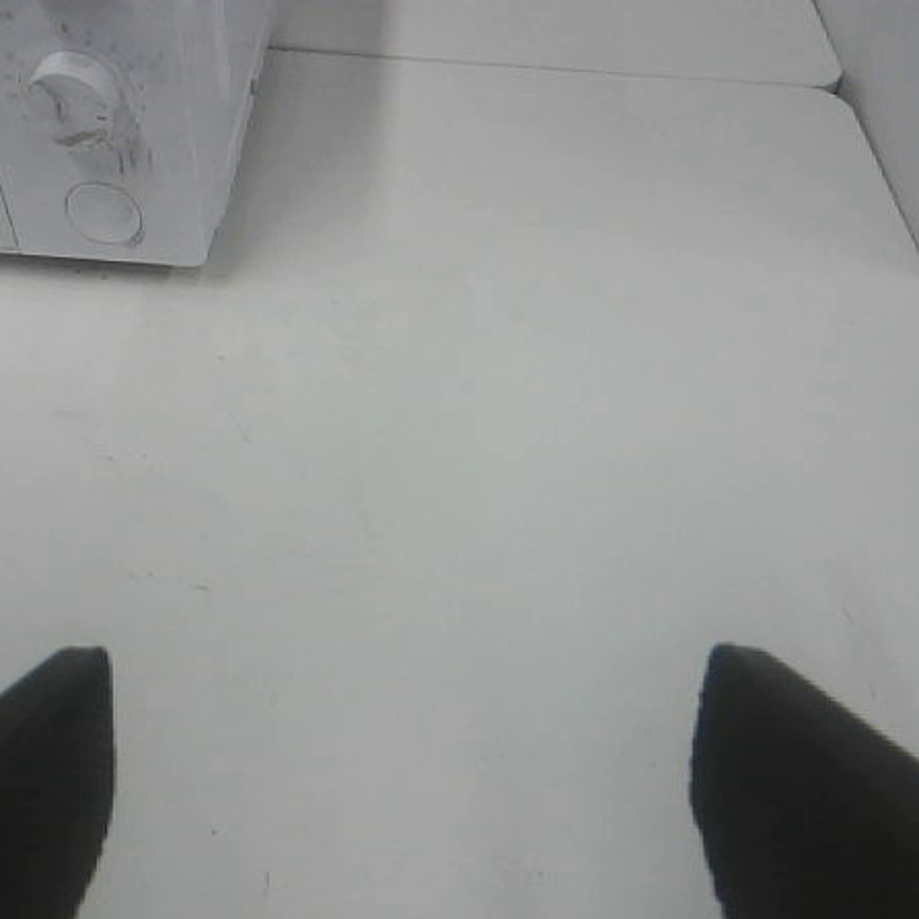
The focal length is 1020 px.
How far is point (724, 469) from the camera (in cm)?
47.1
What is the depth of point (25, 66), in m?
0.43
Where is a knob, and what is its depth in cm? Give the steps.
Pixel: (72, 93)
Opposite edges: (35, 115), (118, 84)
Size in pixels = √((118 - 35)² + (115 - 84)²) = 89 px
Physical size ≈ 3.7 cm
Depth = focal length · physical size / size in pixels = 1020 · 3.7 / 89 = 42.4 cm
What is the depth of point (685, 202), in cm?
60.4
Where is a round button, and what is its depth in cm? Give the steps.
Pixel: (101, 210)
Opposite edges: (68, 213), (140, 213)
Size in pixels = 140 - 68 = 72 px
Physical size ≈ 3.4 cm
Depth = focal length · physical size / size in pixels = 1020 · 3.4 / 72 = 48.2 cm
